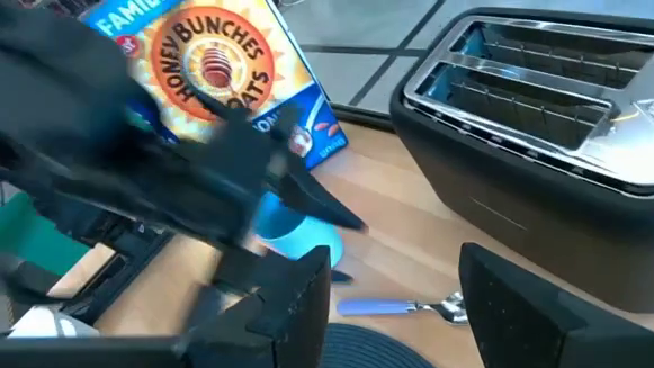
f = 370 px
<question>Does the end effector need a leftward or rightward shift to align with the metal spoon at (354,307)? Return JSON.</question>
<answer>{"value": "left"}</answer>
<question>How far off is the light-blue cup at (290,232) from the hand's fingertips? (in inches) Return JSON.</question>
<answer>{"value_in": 10.7}</answer>
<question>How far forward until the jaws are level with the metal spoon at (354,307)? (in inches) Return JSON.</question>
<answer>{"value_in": 9.4}</answer>
